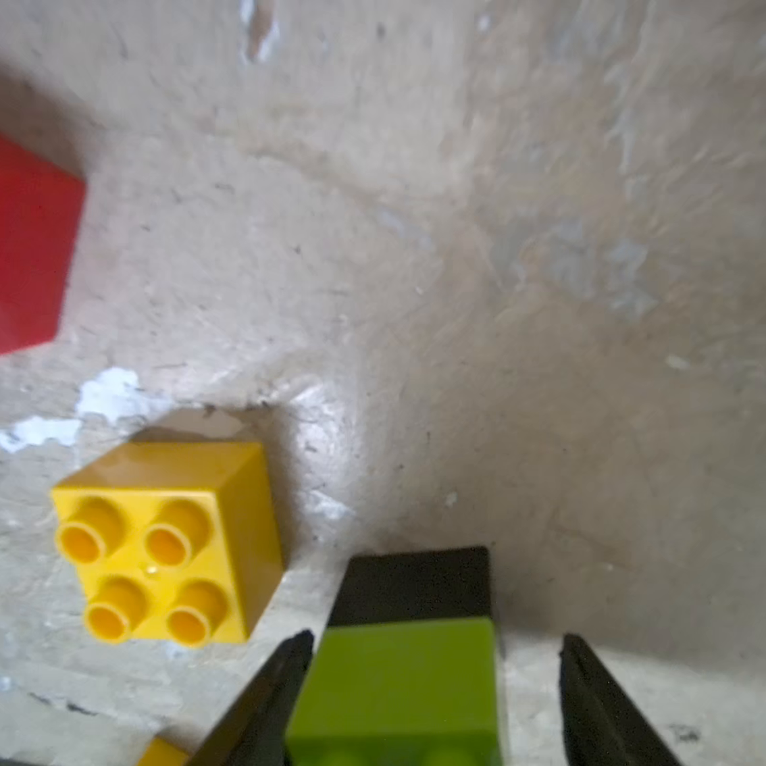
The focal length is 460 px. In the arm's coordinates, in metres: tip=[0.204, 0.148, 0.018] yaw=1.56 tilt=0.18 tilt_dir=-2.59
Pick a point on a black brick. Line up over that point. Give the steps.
Black brick: at (415, 585)
Going straight down, the gripper lands at: (434, 619)
Gap right in the image ≈ -0.003 m
Gap up in the image ≈ 0.017 m
Image right, in the arm's axes = (cos(yaw), sin(yaw)) = (cos(1.56), sin(1.56)) = (0.011, 1.000)
Image up, in the arm's axes = (-sin(yaw), cos(yaw)) = (-1.000, 0.011)
Move = gap right × image right + gap up × image up = -0.003 × (0.011, 1.000) + 0.017 × (-1.000, 0.011) = (-0.017, -0.003) m
Target = tip + move = (0.204, 0.148) + (-0.017, -0.003) = (0.187, 0.145) m
Distance to move = √((-0.017)² + (-0.003)²) = 0.017 m
Already lined up (within 0.02 m)? 0.017 < 0.02, so yes
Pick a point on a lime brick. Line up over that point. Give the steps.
Lime brick: at (398, 690)
Going straight down, the gripper lands at: (434, 619)
Gap right in the image ≈ -0.002 m
Gap up in the image ≈ 0.016 m (measured in the arm's xy plane; from this camera angle, the point appears below the landing spot)
Image right, in the arm's axes = (cos(yaw), sin(yaw)) = (cos(1.56), sin(1.56)) = (0.011, 1.000)
Image up, in the arm's axes = (-sin(yaw), cos(yaw)) = (-1.000, 0.011)
Move = gap right × image right + gap up × image up = -0.002 × (0.011, 1.000) + 0.016 × (-1.000, 0.011) = (-0.016, -0.002) m
Target = tip + move = (0.204, 0.148) + (-0.016, -0.002) = (0.188, 0.146) m
Distance to move = √((-0.016)² + (-0.002)²) = 0.016 m
Already lined up (within 0.02 m)? 0.016 < 0.02, so yes
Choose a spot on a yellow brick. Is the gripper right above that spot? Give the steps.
Yellow brick: at (165, 545)
Going straight down, the gripper lands at: (434, 619)
Gap right in the image ≈ -0.046 m
Gap up in the image ≈ 0.030 m
Image right, in the arm's axes = (cos(yaw), sin(yaw)) = (cos(1.56), sin(1.56)) = (0.011, 1.000)
Image up, in the arm's axes = (-sin(yaw), cos(yaw)) = (-1.000, 0.011)
Move = gap right × image right + gap up × image up = -0.046 × (0.011, 1.000) + 0.030 × (-1.000, 0.011) = (-0.031, -0.046) m
Target = tip + move = (0.204, 0.148) + (-0.031, -0.046) = (0.173, 0.102) m
Distance to move = √((-0.031)² + (-0.046)²) = 0.055 m
Lined up (within 0.02 m)? 0.055 ≥ 0.02, so no
